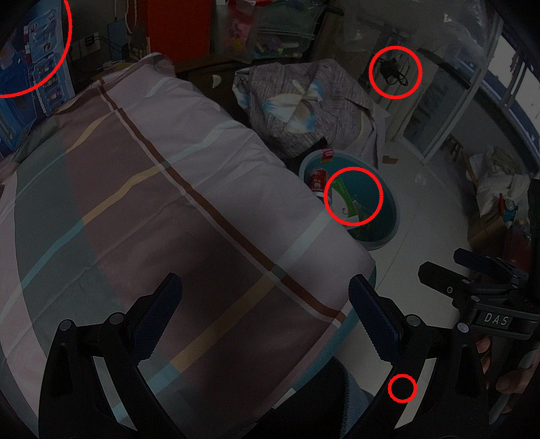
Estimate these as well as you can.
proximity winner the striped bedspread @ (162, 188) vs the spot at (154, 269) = The spot at (154, 269).
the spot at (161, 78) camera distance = 0.312 metres.
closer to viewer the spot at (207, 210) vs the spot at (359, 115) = The spot at (207, 210).
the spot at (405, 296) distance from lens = 0.723 metres.
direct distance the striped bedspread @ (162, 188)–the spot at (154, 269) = 0.102 metres.
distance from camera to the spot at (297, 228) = 0.228 metres.
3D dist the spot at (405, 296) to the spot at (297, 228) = 0.843 metres.
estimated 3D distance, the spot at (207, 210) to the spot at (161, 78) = 0.324 metres.
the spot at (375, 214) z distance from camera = 0.442 metres.
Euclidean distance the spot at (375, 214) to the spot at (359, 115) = 0.276 metres.
